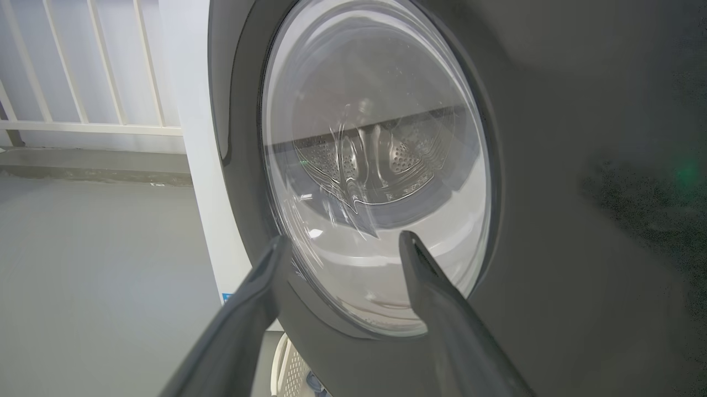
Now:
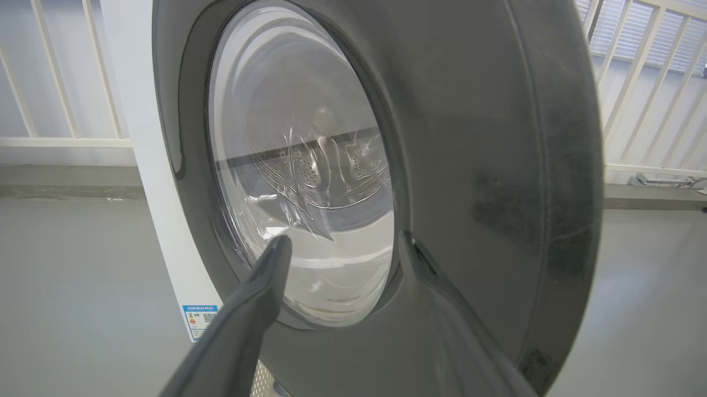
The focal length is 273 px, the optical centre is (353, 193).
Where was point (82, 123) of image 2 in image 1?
[128, 110]
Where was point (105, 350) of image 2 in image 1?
[148, 329]
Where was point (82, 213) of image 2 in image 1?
[127, 197]
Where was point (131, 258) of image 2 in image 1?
[172, 241]
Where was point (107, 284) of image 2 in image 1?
[150, 265]
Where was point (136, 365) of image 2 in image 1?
[176, 346]
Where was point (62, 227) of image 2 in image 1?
[109, 209]
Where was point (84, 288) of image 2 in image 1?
[129, 268]
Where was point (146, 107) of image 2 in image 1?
[196, 95]
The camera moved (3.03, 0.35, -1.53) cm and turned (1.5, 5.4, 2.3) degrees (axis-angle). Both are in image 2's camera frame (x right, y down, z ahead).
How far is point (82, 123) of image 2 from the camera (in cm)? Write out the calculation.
In image 1: (128, 110)
Lens distortion: too large to triangulate
Depth by eye ≈ 106.6 cm
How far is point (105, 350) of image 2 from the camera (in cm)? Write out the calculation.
In image 1: (148, 329)
Lens distortion: too large to triangulate
Depth by eye ≈ 54.4 cm
